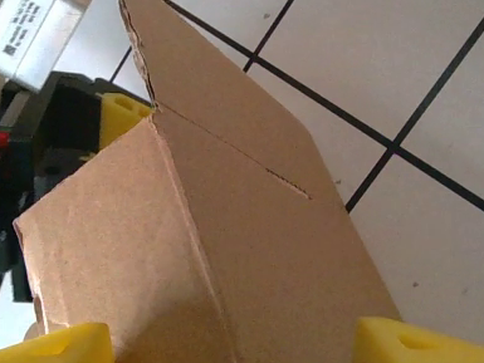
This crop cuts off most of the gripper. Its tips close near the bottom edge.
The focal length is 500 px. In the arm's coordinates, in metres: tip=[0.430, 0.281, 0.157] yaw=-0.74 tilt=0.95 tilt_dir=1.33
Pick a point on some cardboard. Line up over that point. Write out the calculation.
Cardboard: at (204, 239)
Going straight down, the gripper lands at: (230, 346)
Error right in the image ≈ 0.000 m
Error up in the image ≈ 0.019 m
Image right, in the arm's axes = (cos(yaw), sin(yaw)) = (cos(-0.74), sin(-0.74)) = (0.738, -0.674)
Image up, in the arm's axes = (-sin(yaw), cos(yaw)) = (0.674, 0.738)
Move = error right × image right + error up × image up = 0.000 × (0.738, -0.674) + 0.019 × (0.674, 0.738) = (0.013, 0.014) m
Target = tip + move = (0.430, 0.281) + (0.013, 0.014) = (0.443, 0.295) m
Distance to move = √(0.013² + 0.014²) = 0.019 m
Lined up before moving (within 0.02 m)? 0.019 < 0.02, so yes
